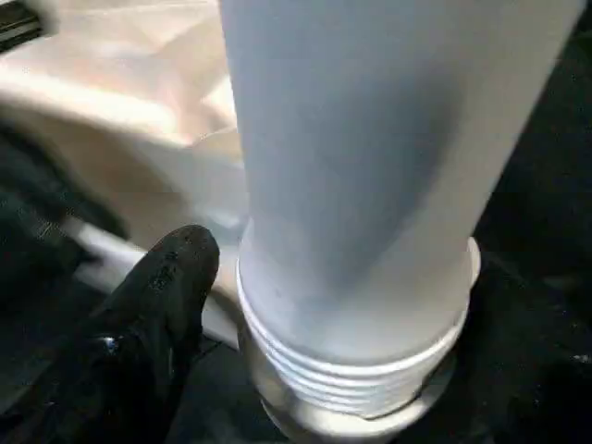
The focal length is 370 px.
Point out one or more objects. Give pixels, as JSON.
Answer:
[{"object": "threaded collar", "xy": [356, 370]}]

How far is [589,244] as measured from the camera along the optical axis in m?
0.176

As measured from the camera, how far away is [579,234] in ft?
0.594
